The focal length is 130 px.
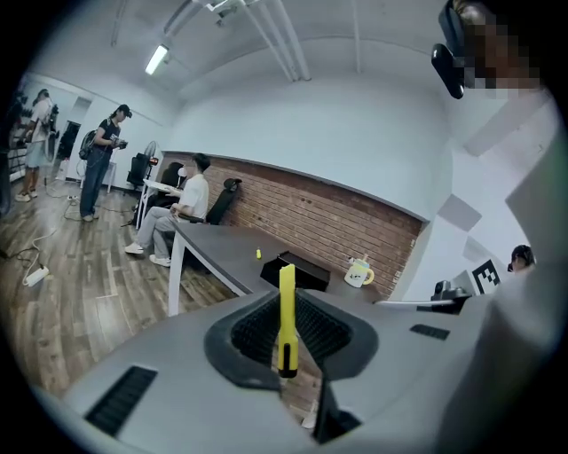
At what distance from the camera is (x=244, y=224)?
151.8cm

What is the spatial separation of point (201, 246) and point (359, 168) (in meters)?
1.24

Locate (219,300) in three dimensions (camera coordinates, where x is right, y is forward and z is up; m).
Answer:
(-0.624, 1.108, -0.719)

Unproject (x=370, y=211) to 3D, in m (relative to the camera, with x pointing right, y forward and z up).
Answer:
(0.753, 1.060, 0.121)

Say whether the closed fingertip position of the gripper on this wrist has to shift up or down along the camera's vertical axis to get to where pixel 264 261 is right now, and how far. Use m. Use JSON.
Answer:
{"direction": "down", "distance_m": 0.122}

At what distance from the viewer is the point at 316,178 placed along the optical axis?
3.822 ft

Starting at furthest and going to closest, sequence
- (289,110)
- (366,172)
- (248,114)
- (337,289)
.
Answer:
(248,114)
(289,110)
(366,172)
(337,289)

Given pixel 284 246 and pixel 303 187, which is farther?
pixel 303 187

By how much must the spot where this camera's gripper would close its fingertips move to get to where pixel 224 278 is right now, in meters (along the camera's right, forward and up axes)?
(-0.218, 0.317, -0.135)

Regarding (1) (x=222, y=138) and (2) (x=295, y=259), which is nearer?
(2) (x=295, y=259)

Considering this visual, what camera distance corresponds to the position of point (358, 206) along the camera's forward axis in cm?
109.9

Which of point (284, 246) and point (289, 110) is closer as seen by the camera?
point (284, 246)

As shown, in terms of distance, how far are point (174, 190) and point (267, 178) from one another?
131.5cm

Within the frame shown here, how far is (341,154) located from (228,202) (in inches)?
49.01

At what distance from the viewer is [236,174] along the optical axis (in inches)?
64.14

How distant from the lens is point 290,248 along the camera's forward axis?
107.0 centimetres

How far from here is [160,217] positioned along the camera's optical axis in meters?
1.09

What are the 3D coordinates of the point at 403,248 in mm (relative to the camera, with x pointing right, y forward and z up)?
(1029, 932, -205)

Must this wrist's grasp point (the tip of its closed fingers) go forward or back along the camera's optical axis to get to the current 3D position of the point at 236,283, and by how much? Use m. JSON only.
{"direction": "forward", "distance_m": 0.291}

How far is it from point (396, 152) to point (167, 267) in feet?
8.19

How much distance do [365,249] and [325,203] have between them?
0.55 metres

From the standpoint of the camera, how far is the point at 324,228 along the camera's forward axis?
1.20 m

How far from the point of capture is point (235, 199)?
159.7 centimetres

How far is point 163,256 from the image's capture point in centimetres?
115.0

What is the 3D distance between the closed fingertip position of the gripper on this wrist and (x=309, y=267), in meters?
0.51

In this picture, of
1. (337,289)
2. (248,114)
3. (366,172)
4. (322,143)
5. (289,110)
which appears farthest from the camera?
(248,114)

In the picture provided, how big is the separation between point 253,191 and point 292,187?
18.72 inches
